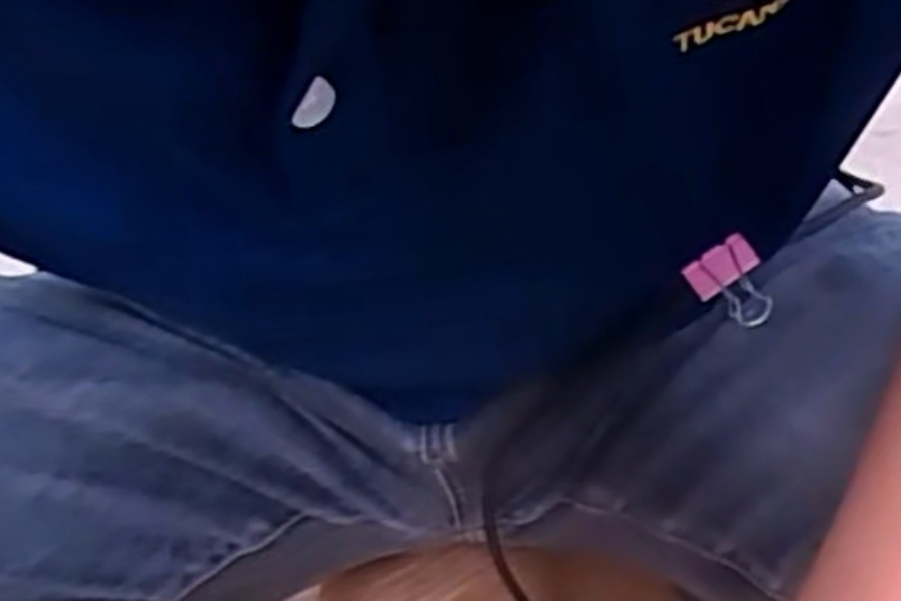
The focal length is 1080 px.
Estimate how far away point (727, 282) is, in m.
0.383
